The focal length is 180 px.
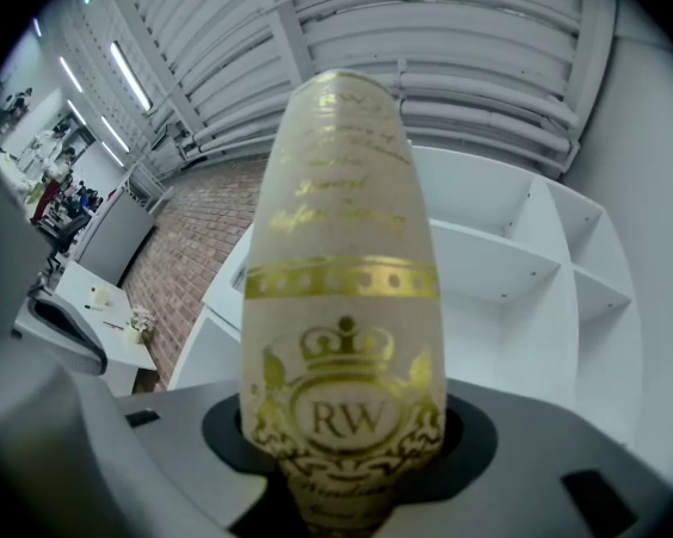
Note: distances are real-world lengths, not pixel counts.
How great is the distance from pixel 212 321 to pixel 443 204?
2.541ft

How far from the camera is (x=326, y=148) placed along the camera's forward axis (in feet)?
0.217

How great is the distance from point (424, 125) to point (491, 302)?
108.0 centimetres

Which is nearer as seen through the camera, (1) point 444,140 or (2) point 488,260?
(2) point 488,260

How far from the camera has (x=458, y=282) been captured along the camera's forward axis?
419mm

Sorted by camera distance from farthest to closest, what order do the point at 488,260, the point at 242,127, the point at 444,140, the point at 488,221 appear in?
1. the point at 242,127
2. the point at 444,140
3. the point at 488,221
4. the point at 488,260

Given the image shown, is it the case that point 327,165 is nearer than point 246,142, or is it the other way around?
point 327,165

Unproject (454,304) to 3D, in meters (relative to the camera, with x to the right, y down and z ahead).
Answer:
(0.335, 0.100, 0.448)

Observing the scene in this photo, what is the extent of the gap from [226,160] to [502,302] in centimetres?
277.8

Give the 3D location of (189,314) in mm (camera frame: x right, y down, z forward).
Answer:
(-784, 229, 793)

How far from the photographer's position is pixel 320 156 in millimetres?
65

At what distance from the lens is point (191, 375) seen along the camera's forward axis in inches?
12.63

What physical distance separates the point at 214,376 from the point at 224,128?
7.247ft

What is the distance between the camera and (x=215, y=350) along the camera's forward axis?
38.1cm

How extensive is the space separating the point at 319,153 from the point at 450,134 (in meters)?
1.249

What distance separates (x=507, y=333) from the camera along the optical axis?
0.334m

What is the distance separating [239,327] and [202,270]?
87.8cm

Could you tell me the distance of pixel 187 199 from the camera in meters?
1.598

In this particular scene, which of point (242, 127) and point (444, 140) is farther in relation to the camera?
point (242, 127)

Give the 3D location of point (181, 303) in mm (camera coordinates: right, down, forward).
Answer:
(-887, 186, 847)

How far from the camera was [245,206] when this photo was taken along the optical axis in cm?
111.8

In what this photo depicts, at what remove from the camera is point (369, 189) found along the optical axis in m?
0.063

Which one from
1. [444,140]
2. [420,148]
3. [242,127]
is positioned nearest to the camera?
[420,148]
